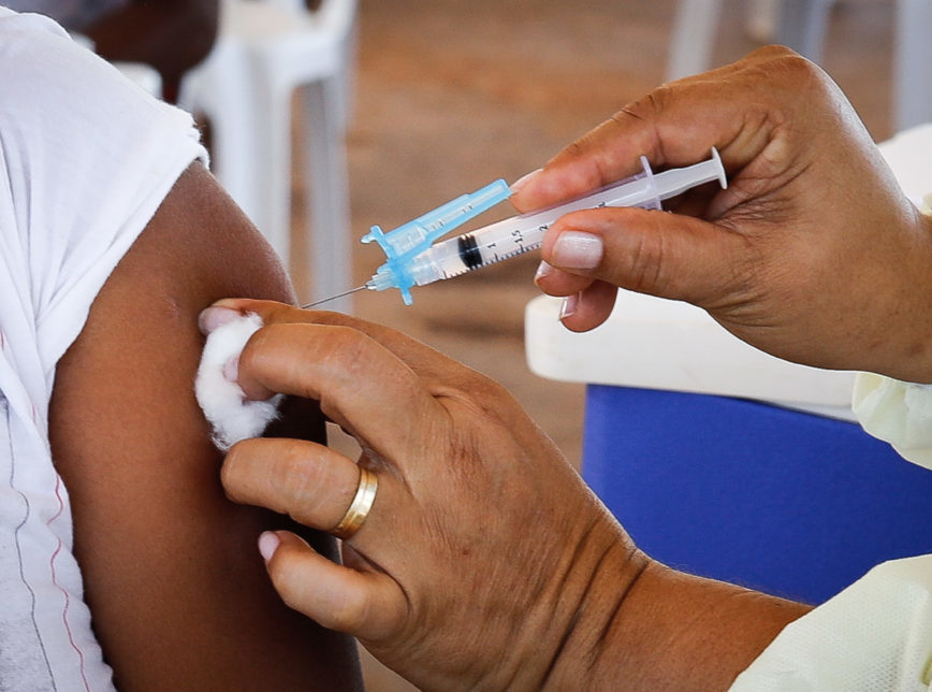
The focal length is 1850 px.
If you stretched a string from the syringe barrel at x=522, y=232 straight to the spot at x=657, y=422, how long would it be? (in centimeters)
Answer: 9.6
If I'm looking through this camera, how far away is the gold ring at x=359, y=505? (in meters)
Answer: 0.464
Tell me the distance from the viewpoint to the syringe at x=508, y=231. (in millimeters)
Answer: 527
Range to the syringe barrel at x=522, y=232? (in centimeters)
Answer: 52.5
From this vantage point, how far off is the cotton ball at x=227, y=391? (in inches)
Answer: 18.9
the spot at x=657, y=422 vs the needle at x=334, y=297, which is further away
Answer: spot at x=657, y=422
